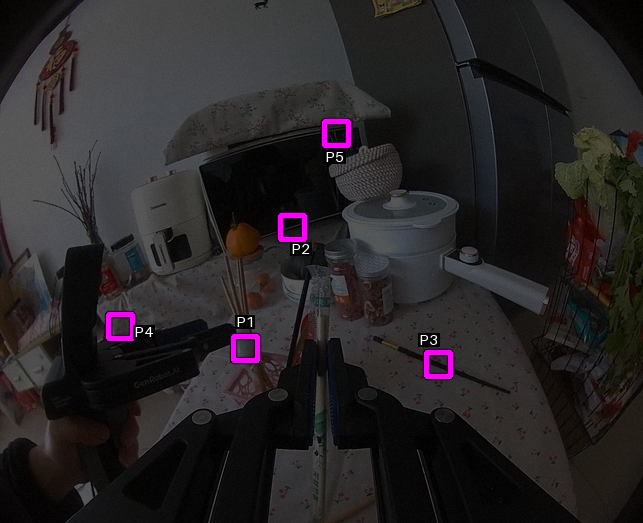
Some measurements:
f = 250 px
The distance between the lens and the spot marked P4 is six hundred twenty-five millimetres.
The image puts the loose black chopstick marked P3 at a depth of three hundred thirty-three millimetres.
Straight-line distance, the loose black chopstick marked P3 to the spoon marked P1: two hundred seventy-six millimetres.
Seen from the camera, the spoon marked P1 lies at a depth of two hundred fifty-one millimetres.
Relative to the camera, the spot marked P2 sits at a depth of six hundred seventy-one millimetres.
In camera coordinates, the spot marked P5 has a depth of five hundred eighty millimetres.
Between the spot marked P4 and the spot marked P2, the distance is six hundred seventy-eight millimetres.
